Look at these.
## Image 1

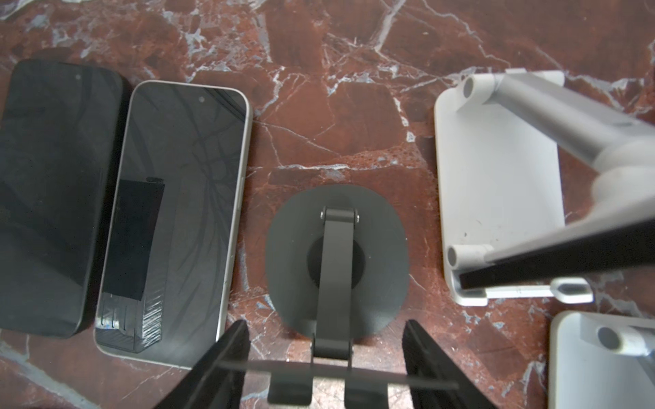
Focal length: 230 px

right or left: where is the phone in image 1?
left
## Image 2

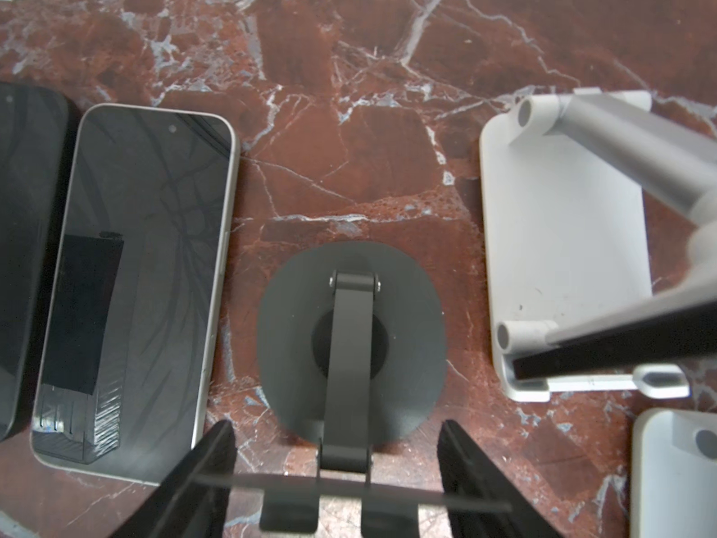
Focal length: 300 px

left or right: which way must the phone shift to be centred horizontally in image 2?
right
